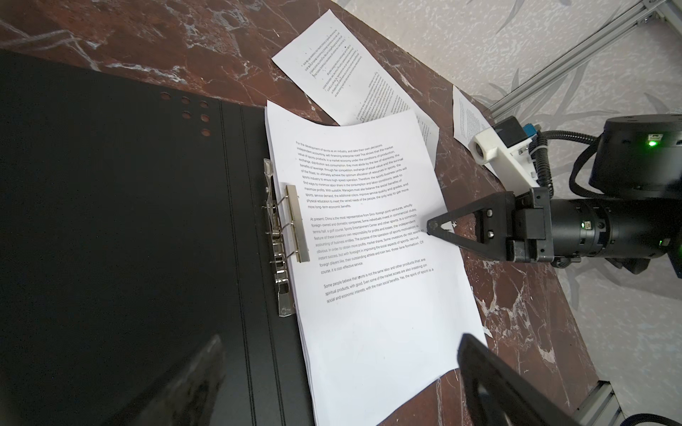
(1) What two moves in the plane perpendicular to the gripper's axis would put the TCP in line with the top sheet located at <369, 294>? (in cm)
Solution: right by 3.4 cm and down by 10.1 cm
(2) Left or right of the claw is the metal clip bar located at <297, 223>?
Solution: left
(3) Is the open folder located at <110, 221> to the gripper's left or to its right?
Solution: left
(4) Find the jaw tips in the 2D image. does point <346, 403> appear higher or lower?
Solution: lower
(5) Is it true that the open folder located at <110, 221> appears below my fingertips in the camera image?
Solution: no
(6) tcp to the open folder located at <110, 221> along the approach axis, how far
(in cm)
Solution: 8.3 cm
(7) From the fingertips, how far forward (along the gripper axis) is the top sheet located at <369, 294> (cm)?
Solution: 13.0 cm
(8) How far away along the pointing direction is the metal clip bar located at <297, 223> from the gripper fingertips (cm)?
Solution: 12.6 cm
